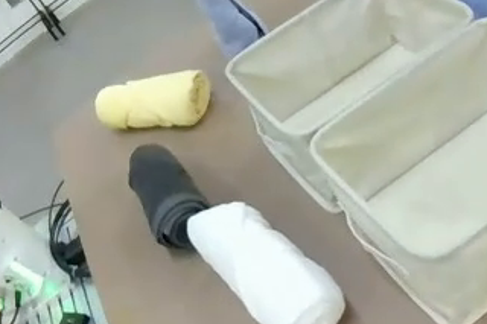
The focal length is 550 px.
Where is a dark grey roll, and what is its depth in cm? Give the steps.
Pixel: (166, 192)
Edge pixels: (145, 212), (190, 179)
Size in the image = √((190 - 145)² + (212 - 179)²) = 56 px
Real size ≈ 7.7 cm
Distance = focal length × real size / size in the image = 550 × 7.7 / 56 = 75.6 cm
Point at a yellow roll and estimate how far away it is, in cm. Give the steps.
Pixel: (154, 99)
Edge pixels: (151, 78), (154, 128)
Size in the image = √((154 - 151)² + (128 - 78)²) = 50 px
Real size ≈ 8.7 cm
Distance = focal length × real size / size in the image = 550 × 8.7 / 50 = 95.7 cm
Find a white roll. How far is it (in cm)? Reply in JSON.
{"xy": [265, 276], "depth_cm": 57.8}
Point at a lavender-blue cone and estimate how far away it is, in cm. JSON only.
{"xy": [225, 17], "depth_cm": 86.8}
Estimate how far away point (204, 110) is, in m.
0.92
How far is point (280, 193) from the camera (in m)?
0.75
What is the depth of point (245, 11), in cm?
89.0
